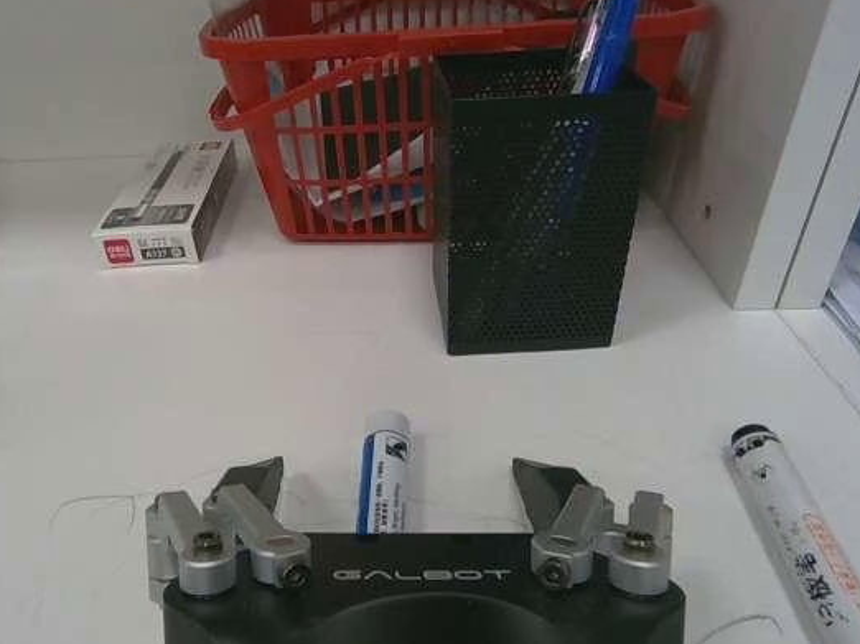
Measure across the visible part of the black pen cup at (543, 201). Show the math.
Physical size ≈ 12.9 cm
Edges: (539, 349), (548, 49)
Size in the image = √((548 − 539)² + (349 − 49)²) = 300 px
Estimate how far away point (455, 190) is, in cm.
23.6
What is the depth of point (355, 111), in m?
0.31
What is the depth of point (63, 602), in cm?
19.4
